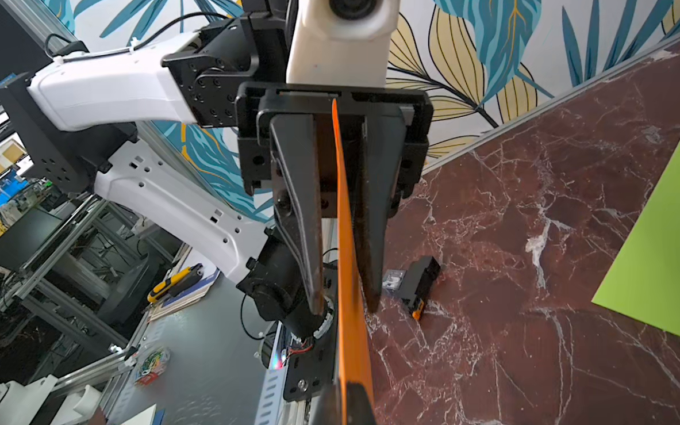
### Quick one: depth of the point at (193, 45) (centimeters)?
Somewhere near 31.1 centimeters.

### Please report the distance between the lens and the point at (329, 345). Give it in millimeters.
Looks like 516 millimeters.

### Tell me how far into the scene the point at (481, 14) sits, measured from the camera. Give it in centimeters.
Estimated at 58.5 centimeters.

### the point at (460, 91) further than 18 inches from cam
Yes

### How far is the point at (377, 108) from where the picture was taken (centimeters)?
That's 18.6 centimeters.

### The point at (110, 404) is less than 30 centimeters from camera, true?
No

